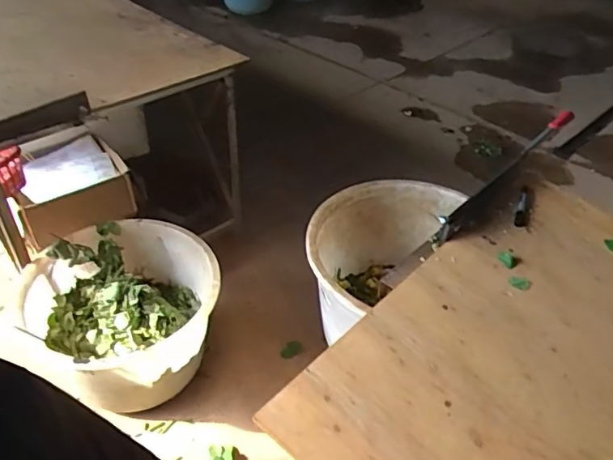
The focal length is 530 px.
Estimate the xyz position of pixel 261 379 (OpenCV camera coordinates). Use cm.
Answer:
(-14.7, 49.4, 174.1)

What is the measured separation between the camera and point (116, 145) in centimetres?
254.5

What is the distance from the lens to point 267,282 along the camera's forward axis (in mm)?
2078

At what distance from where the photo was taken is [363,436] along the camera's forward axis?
77.3 centimetres

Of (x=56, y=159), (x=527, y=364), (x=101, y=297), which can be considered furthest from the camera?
(x=56, y=159)

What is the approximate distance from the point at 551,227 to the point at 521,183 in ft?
0.490

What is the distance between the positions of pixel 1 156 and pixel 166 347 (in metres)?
0.828

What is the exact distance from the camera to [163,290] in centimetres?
186.9

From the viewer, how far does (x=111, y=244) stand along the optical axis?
1815 millimetres

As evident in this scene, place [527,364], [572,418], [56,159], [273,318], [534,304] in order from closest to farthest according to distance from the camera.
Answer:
1. [572,418]
2. [527,364]
3. [534,304]
4. [273,318]
5. [56,159]

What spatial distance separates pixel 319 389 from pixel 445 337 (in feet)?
0.808

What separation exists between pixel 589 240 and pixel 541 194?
0.501ft

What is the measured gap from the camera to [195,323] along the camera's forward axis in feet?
5.110

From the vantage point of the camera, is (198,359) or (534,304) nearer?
(534,304)

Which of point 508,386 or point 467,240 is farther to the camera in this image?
point 467,240

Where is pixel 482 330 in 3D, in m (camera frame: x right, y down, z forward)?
(0.314, 0.180, 0.940)

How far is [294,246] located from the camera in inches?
84.38

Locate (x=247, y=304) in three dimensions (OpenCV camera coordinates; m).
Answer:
(-0.226, 0.284, 2.015)

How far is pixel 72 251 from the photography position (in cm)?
174.0

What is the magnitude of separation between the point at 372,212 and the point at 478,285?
2.918 ft

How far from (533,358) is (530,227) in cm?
35.7

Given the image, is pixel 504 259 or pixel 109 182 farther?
pixel 109 182

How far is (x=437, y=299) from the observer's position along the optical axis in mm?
988
